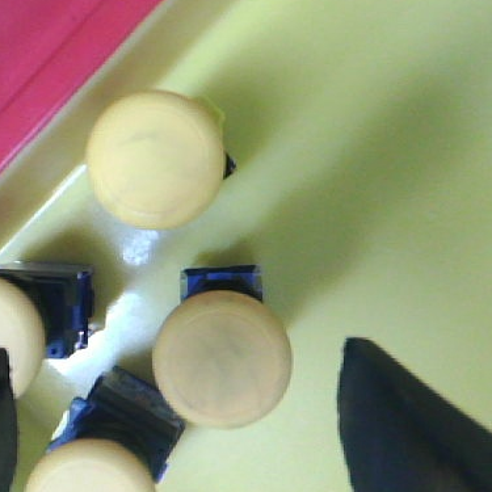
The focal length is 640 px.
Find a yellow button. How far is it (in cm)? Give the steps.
Position in the image: (155, 147)
Opposite edges: (87, 160), (225, 160)
Size in the image = 225 - 87 = 138 px
Real size ≈ 3.8 cm
Depth = focal length * real size / size in the image = 640 * 3.8 / 138 = 17.6 cm
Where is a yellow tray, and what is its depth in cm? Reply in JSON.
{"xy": [396, 67], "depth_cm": 24.1}
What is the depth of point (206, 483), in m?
0.254
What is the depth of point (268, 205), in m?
0.247
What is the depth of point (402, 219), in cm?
24.2
